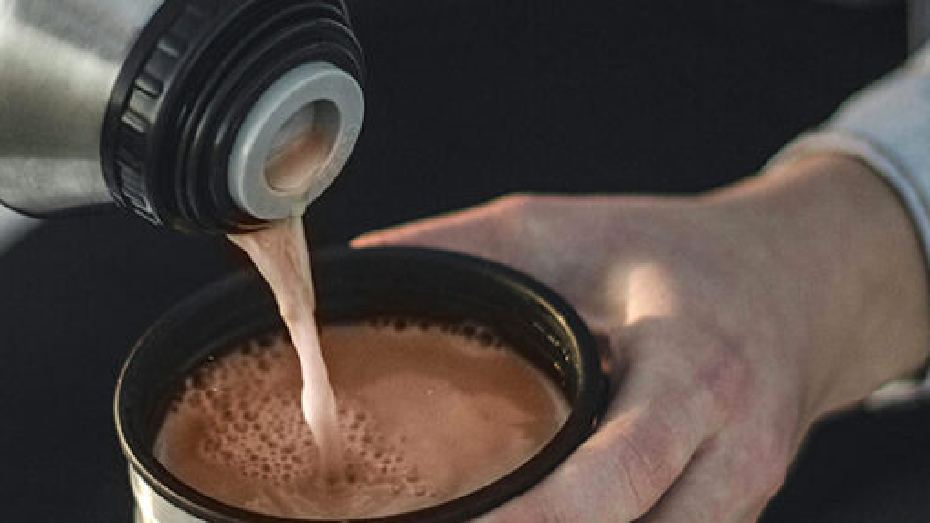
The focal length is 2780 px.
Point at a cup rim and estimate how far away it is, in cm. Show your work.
Position in the image: (353, 302)
Opposite edges: (114, 399), (596, 344)
Span in the image = sqrt((596 - 114)^2 + (399 - 344)^2) = 485 px
Physical span ≈ 9.5 cm
Distance = focal length * physical span / span in the image = 2780 * 9.5 / 485 = 54.5 cm
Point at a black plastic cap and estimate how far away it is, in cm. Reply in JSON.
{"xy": [216, 83], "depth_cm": 45.3}
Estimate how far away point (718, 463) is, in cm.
54.7
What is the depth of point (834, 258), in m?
0.60
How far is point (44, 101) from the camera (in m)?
0.47
